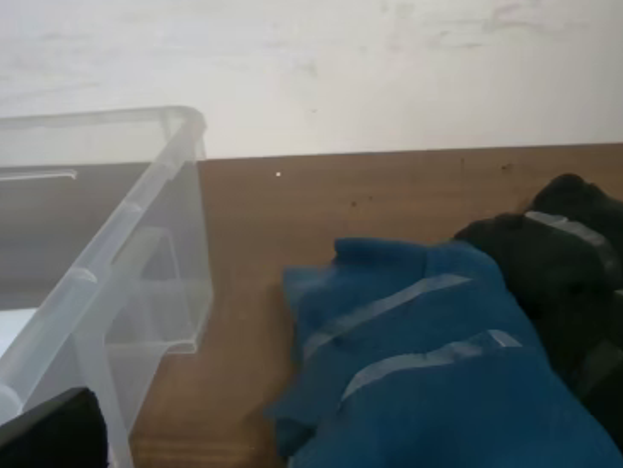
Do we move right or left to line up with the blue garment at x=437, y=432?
right
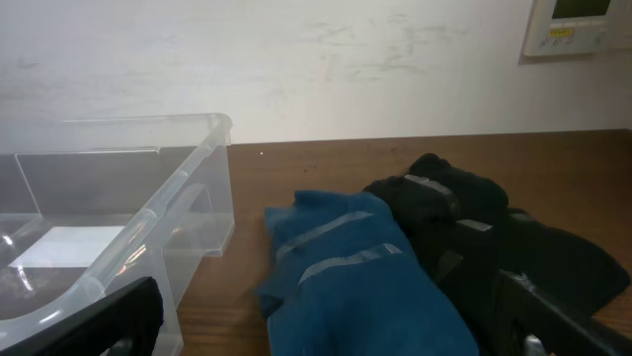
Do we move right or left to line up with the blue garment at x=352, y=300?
right
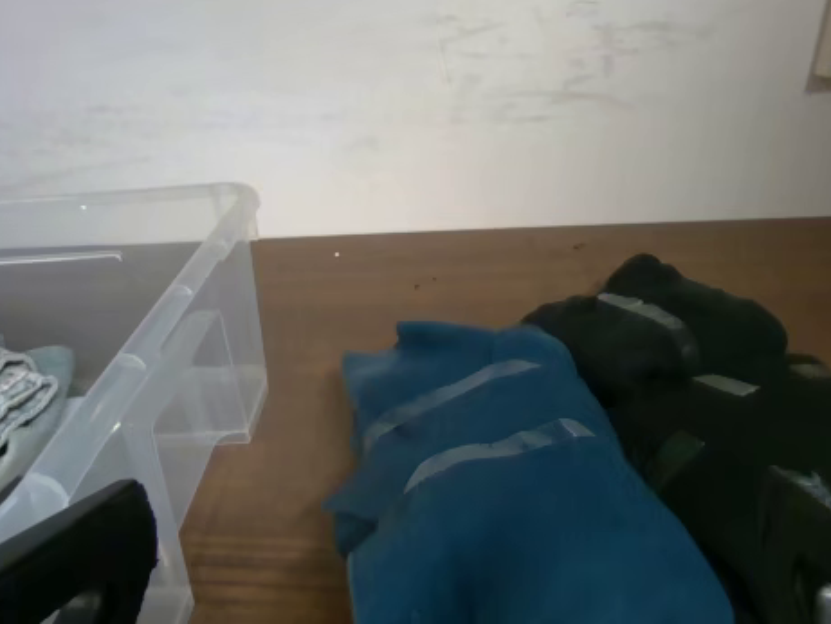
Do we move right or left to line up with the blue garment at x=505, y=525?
right
